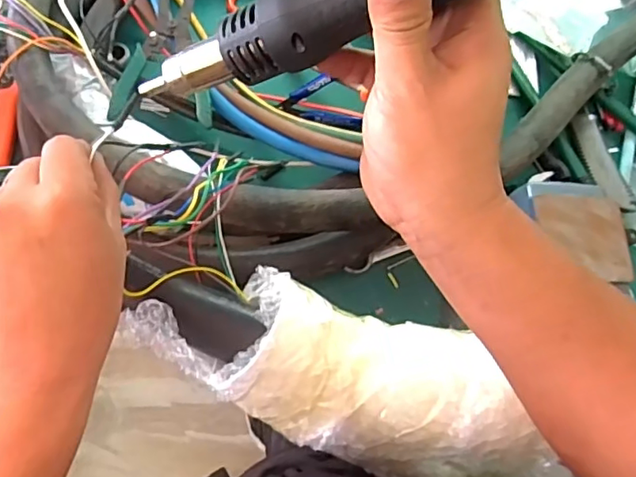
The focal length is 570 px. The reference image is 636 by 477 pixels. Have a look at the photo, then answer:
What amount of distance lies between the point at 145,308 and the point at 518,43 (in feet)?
1.957

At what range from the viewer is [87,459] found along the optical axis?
1.278 m

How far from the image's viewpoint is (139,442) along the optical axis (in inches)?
52.13

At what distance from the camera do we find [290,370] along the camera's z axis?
33.1cm

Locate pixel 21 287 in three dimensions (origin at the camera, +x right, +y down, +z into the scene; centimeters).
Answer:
(-12.3, 2.0, 23.0)

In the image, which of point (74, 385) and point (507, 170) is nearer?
point (74, 385)

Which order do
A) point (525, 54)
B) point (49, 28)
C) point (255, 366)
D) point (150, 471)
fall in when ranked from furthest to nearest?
point (150, 471) → point (525, 54) → point (49, 28) → point (255, 366)

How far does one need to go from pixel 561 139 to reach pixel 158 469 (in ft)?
3.673

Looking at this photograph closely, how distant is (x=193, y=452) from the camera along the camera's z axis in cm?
134.7

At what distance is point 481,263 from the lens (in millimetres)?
250

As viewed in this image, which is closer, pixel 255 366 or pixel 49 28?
pixel 255 366

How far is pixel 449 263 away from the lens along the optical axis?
0.855 feet

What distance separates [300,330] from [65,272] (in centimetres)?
14.6

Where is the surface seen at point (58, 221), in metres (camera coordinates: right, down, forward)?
(-0.109, -0.007, 0.231)

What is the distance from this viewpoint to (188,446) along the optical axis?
52.84 inches

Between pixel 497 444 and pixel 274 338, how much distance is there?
143 mm

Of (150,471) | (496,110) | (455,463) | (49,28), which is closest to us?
(496,110)

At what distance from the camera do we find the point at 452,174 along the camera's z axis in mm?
235

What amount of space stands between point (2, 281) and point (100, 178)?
0.076 metres

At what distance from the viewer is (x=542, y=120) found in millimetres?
617

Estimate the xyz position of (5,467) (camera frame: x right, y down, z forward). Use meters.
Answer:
(-0.126, 0.092, 0.230)

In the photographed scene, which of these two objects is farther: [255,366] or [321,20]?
[255,366]
